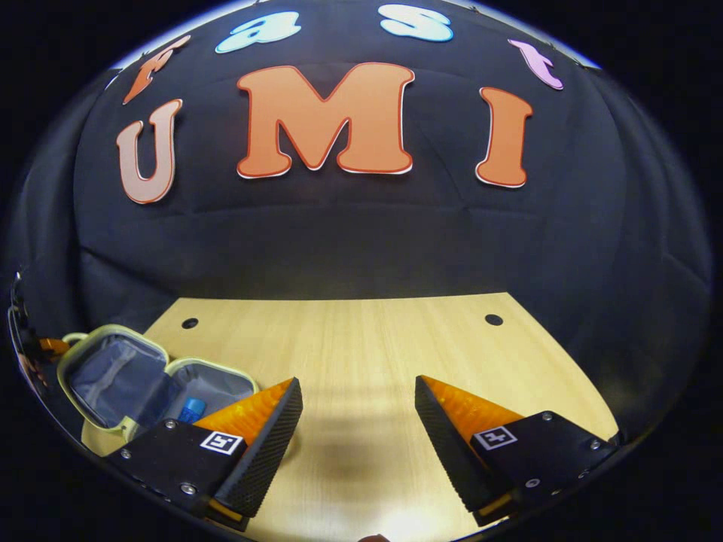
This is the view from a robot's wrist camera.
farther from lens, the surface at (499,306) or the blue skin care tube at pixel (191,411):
the surface at (499,306)
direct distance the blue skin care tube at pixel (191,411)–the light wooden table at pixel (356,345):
39.2 cm
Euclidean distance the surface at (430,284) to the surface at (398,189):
30.8 cm
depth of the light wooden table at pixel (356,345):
51.3 cm
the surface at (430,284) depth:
64.0 cm
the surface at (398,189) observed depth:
47.4 cm
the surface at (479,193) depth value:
47.9 cm
